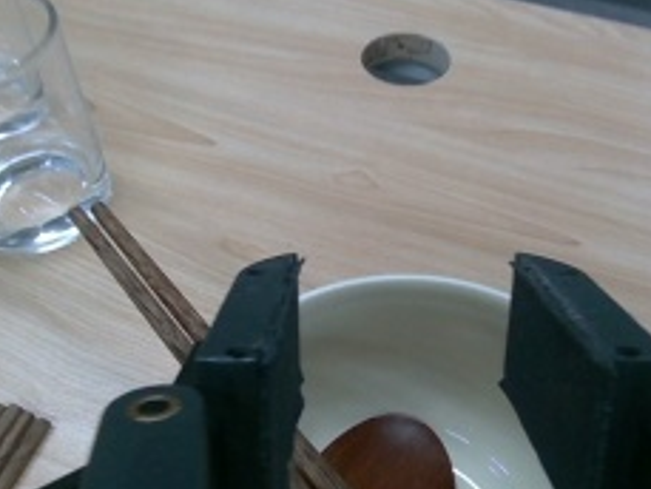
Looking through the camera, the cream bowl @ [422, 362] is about 17.9 centimetres away.
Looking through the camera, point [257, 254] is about 26.2 centimetres away.
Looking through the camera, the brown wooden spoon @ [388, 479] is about 17.4 centimetres away.
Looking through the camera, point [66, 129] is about 24.3 centimetres away.
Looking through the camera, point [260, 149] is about 30.3 centimetres away.
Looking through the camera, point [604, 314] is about 8.1 centimetres away.
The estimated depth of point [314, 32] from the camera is 36.4 centimetres.
